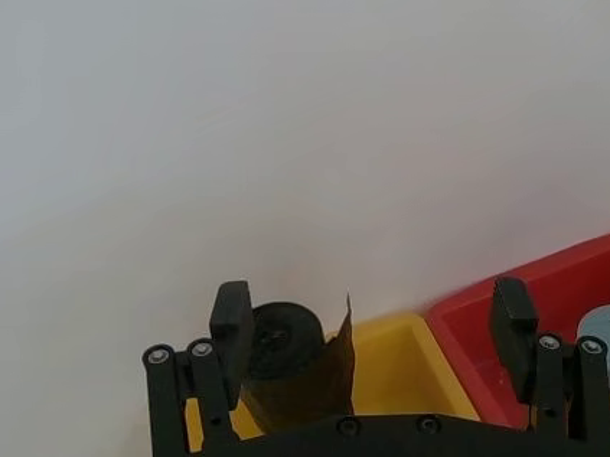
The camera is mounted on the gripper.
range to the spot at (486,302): 0.372 meters
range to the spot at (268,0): 0.255 meters
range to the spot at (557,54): 0.313 meters
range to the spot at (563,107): 0.332 meters
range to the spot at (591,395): 0.133 meters
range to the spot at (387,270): 0.350 meters
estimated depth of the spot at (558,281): 0.384 meters
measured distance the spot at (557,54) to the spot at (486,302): 0.163 meters
